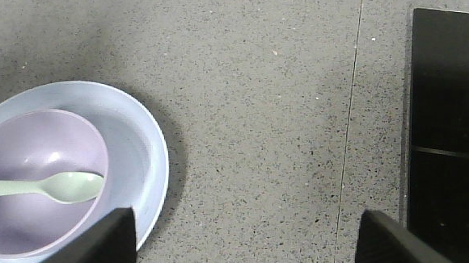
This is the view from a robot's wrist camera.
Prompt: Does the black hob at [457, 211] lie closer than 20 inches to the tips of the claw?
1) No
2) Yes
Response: 2)

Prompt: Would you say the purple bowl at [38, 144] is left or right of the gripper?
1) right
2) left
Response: 2)

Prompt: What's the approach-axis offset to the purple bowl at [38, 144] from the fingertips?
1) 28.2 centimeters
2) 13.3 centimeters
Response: 1)

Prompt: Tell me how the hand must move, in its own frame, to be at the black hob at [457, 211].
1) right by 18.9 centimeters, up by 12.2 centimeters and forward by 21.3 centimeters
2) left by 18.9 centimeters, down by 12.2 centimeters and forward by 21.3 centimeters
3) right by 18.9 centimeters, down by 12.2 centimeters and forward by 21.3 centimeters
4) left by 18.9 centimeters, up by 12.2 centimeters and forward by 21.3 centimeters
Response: 3)

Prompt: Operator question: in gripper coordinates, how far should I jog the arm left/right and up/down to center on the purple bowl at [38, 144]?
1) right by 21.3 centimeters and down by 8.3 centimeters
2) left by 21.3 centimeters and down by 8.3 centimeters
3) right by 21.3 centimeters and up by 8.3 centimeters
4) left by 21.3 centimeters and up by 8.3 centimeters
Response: 2)

